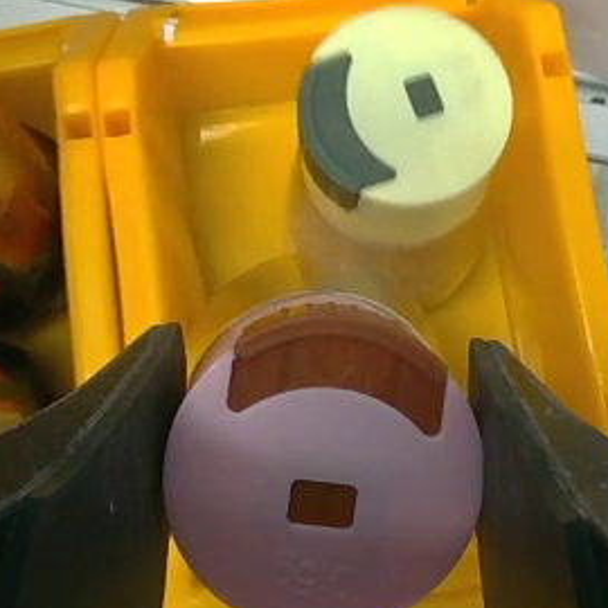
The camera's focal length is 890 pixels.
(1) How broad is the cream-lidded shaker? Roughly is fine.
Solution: ~0.04 metres
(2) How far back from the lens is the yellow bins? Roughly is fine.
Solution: ~0.22 metres
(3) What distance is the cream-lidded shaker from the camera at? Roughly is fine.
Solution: ~0.19 metres
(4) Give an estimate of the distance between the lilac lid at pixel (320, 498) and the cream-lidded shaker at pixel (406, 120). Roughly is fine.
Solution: ~0.10 metres
